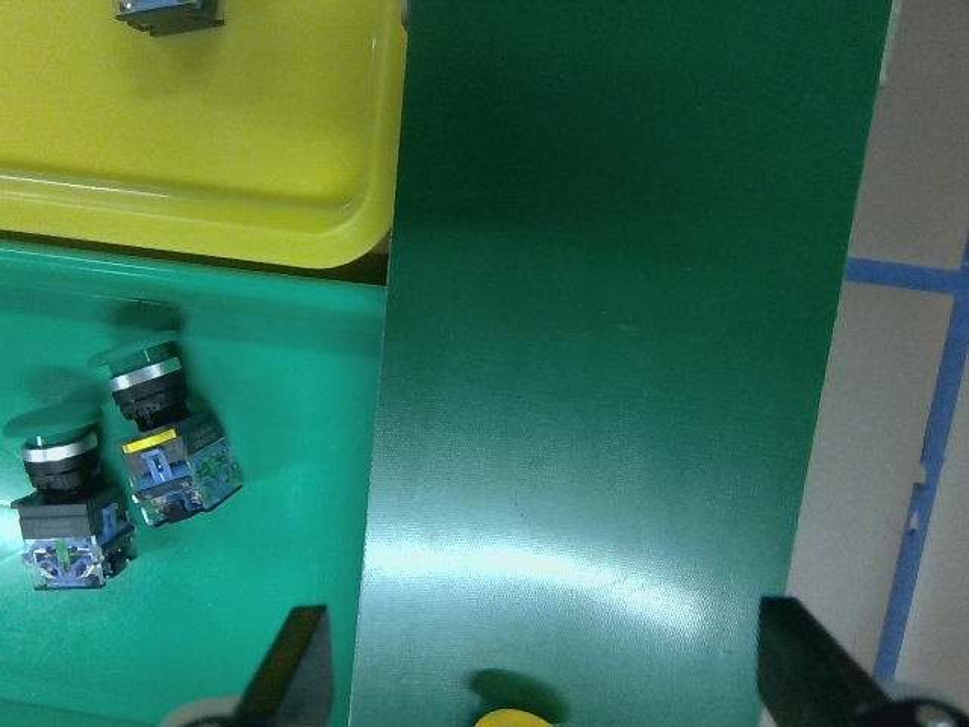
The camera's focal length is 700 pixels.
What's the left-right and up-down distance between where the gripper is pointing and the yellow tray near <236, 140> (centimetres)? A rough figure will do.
left by 12 / up by 14

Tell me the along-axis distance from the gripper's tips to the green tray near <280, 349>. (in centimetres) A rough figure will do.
16

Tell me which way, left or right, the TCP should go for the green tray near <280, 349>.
left

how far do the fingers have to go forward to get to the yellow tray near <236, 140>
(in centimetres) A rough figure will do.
16

